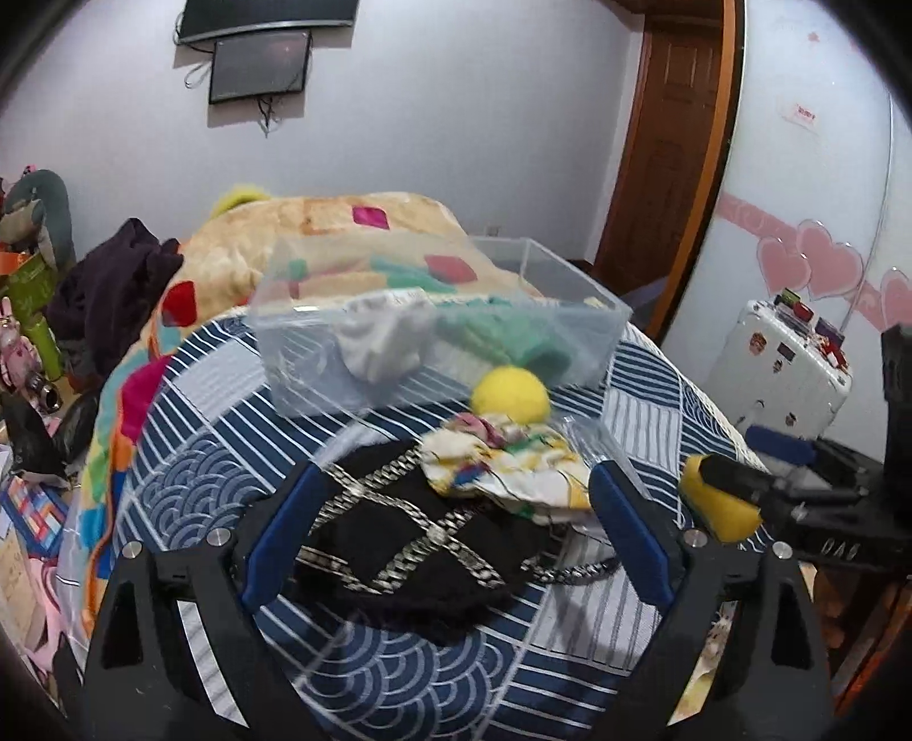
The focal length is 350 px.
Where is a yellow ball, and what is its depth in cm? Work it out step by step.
Location: (511, 390)
Opposite edges: (476, 385), (550, 403)
Span in pixels = √((550 - 476)² + (403 - 385)²) = 76 px
Actual span ≈ 4.7 cm
Depth = focal length · actual span / span in pixels = 350 · 4.7 / 76 = 21.6 cm
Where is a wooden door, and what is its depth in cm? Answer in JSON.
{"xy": [662, 142], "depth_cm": 148.2}
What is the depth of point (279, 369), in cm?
18.1
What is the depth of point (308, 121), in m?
1.073
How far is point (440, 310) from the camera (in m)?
0.190
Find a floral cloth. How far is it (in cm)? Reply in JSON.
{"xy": [508, 468], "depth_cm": 14.1}
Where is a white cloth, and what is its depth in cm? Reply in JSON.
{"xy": [382, 338], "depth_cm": 19.0}
